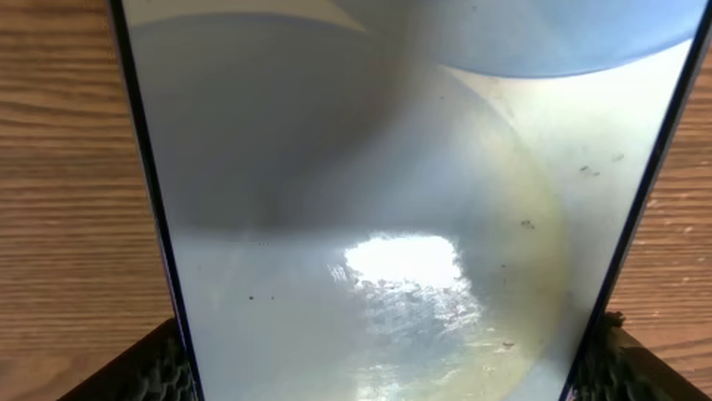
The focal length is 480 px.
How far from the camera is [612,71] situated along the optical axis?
2.51 inches

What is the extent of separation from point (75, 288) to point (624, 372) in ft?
0.56

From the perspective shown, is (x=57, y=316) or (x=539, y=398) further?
(x=57, y=316)

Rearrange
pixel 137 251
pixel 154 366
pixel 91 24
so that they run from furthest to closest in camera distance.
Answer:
pixel 137 251
pixel 91 24
pixel 154 366

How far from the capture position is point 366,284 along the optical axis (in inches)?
3.21

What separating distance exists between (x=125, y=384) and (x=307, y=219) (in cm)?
3.5

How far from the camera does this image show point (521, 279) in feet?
0.27

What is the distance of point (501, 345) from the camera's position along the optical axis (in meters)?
0.09

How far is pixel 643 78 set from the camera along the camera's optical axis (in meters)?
0.06

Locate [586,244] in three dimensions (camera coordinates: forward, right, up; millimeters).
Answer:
(77, 38, -7)

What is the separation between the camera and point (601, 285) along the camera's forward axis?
82 mm

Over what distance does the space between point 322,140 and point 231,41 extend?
0.02 metres

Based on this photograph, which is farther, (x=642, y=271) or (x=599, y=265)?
(x=642, y=271)

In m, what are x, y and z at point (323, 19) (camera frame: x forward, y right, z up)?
(0.061, -0.004, 0.024)

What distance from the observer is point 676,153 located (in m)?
0.15

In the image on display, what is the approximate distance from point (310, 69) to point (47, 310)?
0.539 ft

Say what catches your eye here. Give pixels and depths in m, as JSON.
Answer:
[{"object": "phone", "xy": [408, 163], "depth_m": 0.071}]

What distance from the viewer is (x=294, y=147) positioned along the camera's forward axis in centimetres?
7.0
